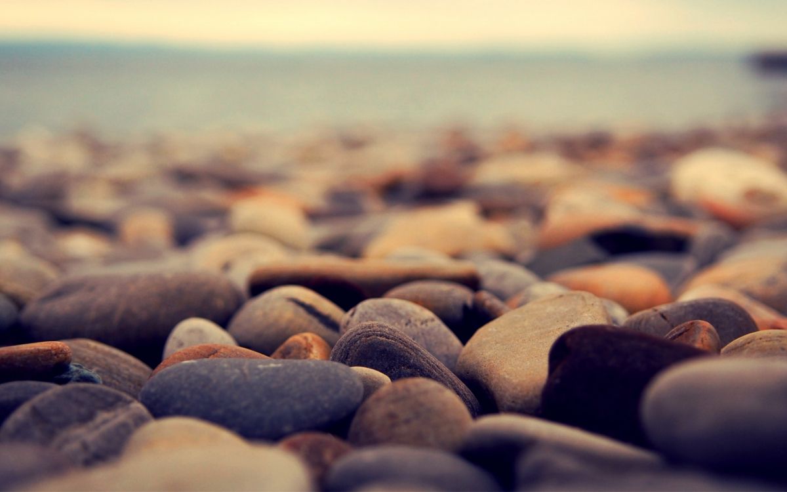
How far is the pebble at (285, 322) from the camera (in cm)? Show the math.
Edge pixels: (227, 328), (344, 311)
Actual size ≈ 5.2 cm
Size in pixels = √((344 − 227)² + (328 − 311)²) = 118 px
Focal length ≈ 1320 px
Distance = focal length × actual size ÷ size in pixels = 1320 × 5.2 ÷ 118 = 58.2 cm
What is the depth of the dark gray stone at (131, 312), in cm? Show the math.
Edge pixels: (20, 314), (240, 307)
Actual size ≈ 10.0 cm
Size in pixels = √((240 − 20)² + (314 − 307)²) = 220 px
Distance = focal length × actual size ÷ size in pixels = 1320 × 10.0 ÷ 220 = 60.0 cm
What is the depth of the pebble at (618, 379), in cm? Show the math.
Edge pixels: (540, 415), (707, 354)
Actual size ≈ 6.4 cm
Size in pixels = √((707 − 540)² + (415 − 354)²) = 178 px
Distance = focal length × actual size ÷ size in pixels = 1320 × 6.4 ÷ 178 = 47.5 cm
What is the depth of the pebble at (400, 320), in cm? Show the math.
Edge pixels: (347, 312), (462, 350)
Actual size ≈ 5.1 cm
Size in pixels = √((462 − 347)² + (350 − 312)²) = 121 px
Distance = focal length × actual size ÷ size in pixels = 1320 × 5.1 ÷ 121 = 55.6 cm
